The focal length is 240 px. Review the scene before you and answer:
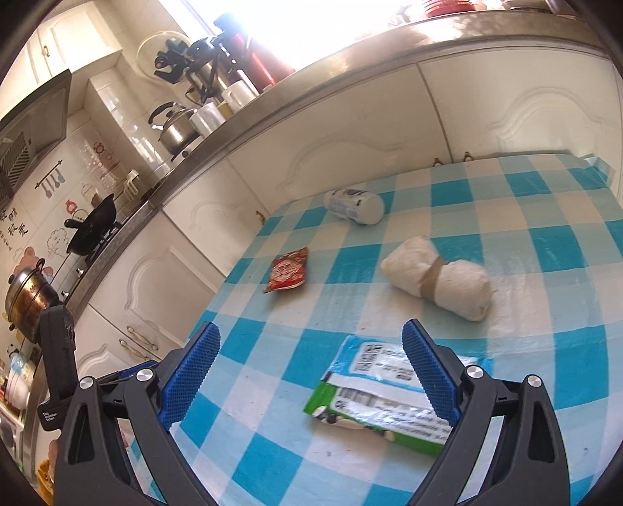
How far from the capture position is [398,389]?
13.4 centimetres

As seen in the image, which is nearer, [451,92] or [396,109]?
[451,92]

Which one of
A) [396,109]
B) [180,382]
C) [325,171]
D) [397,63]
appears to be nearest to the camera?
[180,382]

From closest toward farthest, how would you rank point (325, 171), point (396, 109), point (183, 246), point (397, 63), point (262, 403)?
point (262, 403)
point (397, 63)
point (396, 109)
point (325, 171)
point (183, 246)

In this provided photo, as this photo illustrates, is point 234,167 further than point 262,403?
Yes

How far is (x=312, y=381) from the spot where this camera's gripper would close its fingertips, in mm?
86

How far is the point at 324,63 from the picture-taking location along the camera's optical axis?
24.5cm

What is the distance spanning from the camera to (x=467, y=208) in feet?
0.75

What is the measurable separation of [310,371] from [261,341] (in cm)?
7.8

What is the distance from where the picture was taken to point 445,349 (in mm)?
82

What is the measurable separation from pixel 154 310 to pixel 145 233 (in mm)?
254

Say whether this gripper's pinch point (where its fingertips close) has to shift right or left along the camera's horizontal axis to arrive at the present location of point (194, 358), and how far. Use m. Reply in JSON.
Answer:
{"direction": "left", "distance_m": 0.049}

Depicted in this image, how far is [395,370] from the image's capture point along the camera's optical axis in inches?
5.71

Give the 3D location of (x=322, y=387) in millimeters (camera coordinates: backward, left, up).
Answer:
(-167, -7, -101)

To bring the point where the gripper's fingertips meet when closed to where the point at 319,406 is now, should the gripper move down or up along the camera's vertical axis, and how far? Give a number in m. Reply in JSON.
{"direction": "down", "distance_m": 0.074}

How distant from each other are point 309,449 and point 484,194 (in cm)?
31.6

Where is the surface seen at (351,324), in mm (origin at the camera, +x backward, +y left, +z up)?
(-209, -34, -59)

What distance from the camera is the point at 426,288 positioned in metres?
0.17

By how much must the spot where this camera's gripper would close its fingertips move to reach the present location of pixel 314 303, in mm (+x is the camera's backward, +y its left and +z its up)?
(-123, 0, -12)

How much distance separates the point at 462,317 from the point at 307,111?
354mm

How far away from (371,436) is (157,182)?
1218mm

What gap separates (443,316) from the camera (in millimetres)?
165

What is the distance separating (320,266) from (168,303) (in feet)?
2.18

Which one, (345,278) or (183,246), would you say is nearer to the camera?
(345,278)

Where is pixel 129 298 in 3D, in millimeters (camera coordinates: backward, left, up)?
(-587, 578, -127)

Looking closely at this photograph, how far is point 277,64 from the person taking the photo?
580 mm

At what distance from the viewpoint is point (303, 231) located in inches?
14.83
